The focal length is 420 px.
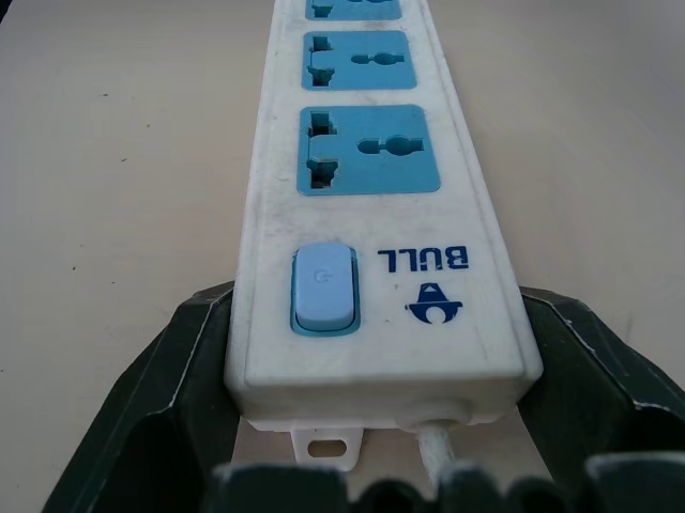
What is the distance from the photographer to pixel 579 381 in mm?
65

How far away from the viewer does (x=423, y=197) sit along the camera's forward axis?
9.1cm

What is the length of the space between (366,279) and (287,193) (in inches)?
1.08

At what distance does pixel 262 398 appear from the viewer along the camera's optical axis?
0.234 feet

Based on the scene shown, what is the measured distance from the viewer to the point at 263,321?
74 millimetres

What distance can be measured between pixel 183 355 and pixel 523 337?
0.185 ft

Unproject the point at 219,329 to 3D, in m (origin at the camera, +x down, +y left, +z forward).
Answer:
(0.013, 0.021, 0.074)

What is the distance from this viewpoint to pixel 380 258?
8.2cm

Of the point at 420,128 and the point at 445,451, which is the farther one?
the point at 420,128

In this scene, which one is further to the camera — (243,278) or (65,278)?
(65,278)

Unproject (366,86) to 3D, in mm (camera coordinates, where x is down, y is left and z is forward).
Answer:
(-46, -8, 114)

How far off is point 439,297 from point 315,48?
0.094 meters

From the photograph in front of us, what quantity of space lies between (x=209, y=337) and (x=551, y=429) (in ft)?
0.197

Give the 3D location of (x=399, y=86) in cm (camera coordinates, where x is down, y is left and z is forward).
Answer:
(-4.6, -1.7, 11.4)

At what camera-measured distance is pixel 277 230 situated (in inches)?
3.39

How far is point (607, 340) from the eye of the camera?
0.066 m

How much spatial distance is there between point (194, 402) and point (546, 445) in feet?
0.195

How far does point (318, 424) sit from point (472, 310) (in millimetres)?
36

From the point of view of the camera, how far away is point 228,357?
0.072 m

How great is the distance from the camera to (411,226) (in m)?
0.086
